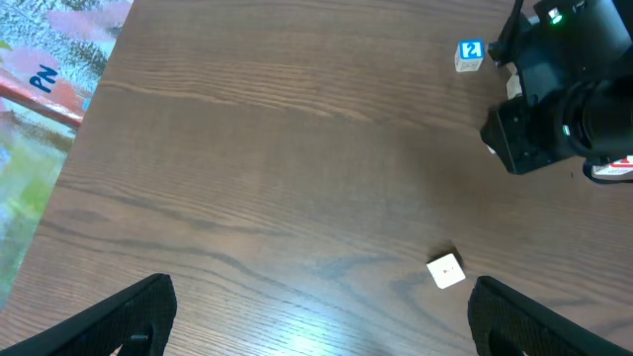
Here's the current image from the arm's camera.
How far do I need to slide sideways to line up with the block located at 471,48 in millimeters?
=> right: 206
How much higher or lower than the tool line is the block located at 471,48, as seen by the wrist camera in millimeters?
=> up: 40
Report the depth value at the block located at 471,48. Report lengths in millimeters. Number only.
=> 434
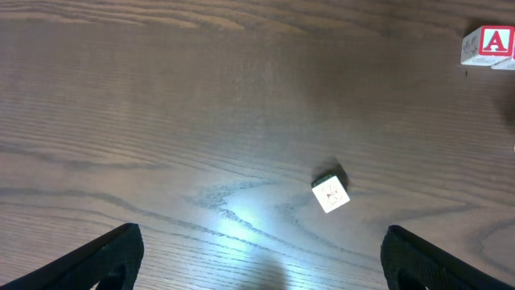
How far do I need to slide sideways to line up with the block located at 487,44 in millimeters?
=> right: 225
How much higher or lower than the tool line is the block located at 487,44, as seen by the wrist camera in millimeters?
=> up: 49
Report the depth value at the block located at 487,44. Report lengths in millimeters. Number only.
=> 256
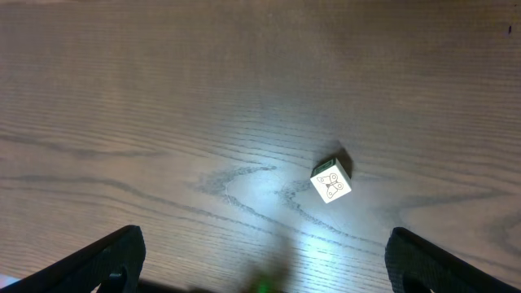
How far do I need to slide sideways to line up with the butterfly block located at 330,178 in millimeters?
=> right: 66
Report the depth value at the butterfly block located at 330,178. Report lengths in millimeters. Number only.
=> 259
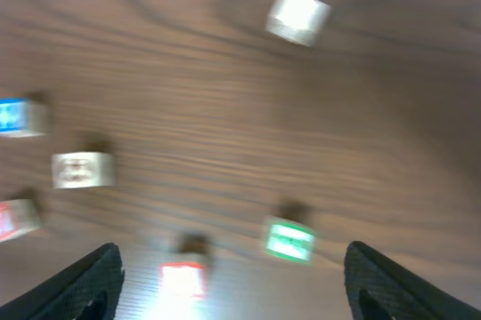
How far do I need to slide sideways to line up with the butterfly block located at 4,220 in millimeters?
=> left: 195
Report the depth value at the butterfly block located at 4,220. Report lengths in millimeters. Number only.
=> 248
